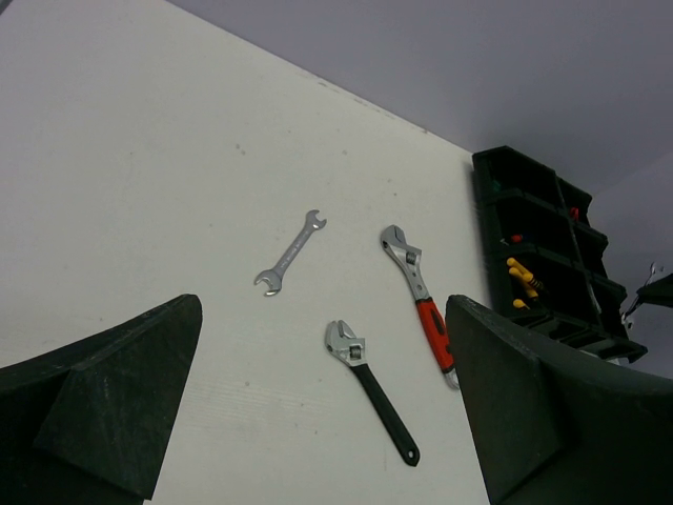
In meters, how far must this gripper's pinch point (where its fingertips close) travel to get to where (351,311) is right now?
0.387

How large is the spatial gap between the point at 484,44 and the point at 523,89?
0.421ft

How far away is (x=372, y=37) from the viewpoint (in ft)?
2.193

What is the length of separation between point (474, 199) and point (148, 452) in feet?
2.552

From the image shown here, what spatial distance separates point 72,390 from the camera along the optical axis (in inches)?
3.10

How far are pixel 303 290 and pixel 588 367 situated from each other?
0.441 metres

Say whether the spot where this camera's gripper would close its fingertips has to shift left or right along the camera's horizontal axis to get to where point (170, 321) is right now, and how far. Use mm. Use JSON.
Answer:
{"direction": "left", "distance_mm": 45}

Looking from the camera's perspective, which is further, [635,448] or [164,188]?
[164,188]

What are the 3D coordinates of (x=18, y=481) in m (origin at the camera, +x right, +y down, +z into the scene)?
(-0.055, 0.038, 0.069)

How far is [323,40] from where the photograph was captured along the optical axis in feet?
2.215

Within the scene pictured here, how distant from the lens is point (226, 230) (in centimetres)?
49.4

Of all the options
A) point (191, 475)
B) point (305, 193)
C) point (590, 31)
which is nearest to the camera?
point (191, 475)

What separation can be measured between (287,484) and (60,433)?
376 mm

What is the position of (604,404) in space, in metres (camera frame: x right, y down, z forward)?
(0.040, 0.022, 0.062)

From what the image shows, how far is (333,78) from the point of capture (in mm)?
733

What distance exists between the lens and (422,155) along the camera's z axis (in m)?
0.779

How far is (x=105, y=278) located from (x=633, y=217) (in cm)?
101.8

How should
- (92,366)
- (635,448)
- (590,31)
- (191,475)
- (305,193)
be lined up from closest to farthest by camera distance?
(635,448), (92,366), (191,475), (305,193), (590,31)

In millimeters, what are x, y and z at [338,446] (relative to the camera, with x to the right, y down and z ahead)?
(-1, 204, 443)

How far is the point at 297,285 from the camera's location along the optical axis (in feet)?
1.667

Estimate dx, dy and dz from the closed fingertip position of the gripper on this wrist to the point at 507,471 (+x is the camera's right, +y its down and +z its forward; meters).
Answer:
(0.047, 0.035, -0.051)

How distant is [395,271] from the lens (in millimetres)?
604

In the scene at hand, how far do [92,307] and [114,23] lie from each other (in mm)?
407

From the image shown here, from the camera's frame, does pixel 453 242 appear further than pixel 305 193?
Yes

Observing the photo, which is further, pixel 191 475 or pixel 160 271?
pixel 160 271

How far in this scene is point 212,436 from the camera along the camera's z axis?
0.387 metres

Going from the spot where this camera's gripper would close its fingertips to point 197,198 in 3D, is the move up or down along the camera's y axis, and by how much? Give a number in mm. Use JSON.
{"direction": "up", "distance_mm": 89}
